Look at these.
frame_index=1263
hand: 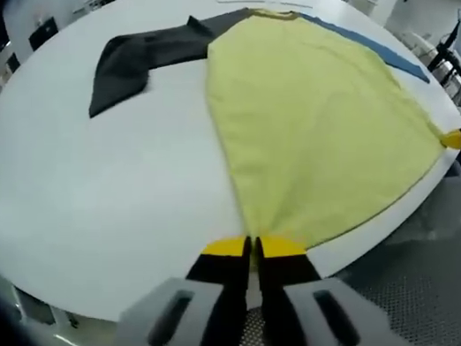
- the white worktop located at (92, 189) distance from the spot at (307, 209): 0.196 metres.
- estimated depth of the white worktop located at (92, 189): 0.145 metres.
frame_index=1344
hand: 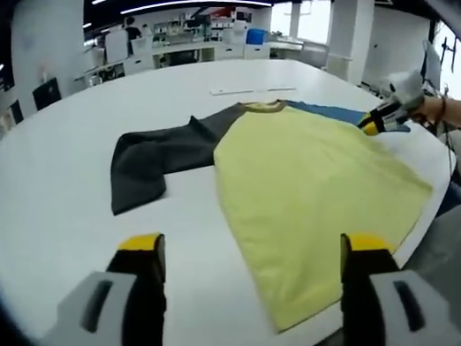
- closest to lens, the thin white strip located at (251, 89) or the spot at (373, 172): The spot at (373, 172).
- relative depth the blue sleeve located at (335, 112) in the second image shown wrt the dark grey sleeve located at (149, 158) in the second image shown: 0.163 metres.
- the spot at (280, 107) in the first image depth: 0.177 metres.
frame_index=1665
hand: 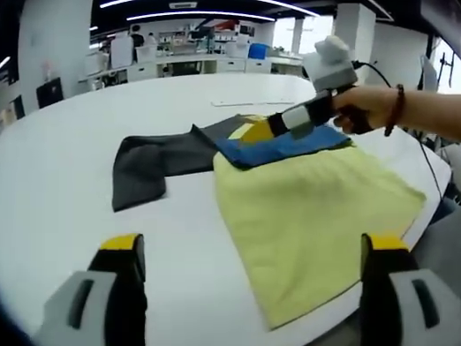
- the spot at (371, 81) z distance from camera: 3.536 metres.
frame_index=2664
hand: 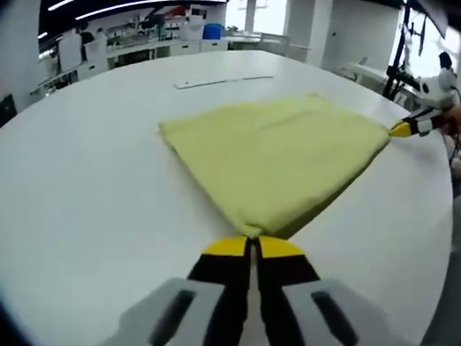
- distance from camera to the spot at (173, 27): 4.285 metres.
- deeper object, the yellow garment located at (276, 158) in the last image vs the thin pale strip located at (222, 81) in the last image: The thin pale strip.
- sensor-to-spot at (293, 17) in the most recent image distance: 3.137 metres.
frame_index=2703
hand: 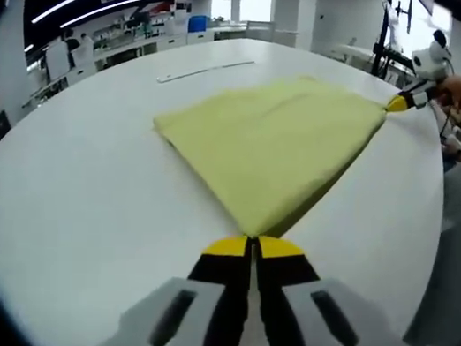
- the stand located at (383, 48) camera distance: 0.513 metres.
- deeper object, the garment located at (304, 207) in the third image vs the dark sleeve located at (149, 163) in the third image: The dark sleeve.
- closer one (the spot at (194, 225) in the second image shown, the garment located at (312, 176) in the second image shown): The spot at (194, 225) in the second image shown.
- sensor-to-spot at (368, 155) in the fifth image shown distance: 0.192 metres.
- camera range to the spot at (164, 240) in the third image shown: 0.201 metres.
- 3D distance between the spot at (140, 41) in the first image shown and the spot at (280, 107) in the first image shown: 0.226 metres.
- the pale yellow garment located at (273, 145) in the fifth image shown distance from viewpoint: 0.197 metres.
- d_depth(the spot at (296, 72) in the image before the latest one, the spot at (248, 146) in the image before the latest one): 0.382 metres.
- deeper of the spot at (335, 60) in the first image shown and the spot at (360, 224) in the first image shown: The spot at (335, 60) in the first image shown.
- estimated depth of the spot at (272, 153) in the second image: 0.305 metres.
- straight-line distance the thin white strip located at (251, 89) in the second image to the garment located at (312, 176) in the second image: 0.407 metres.
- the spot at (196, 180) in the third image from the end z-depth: 0.286 metres.
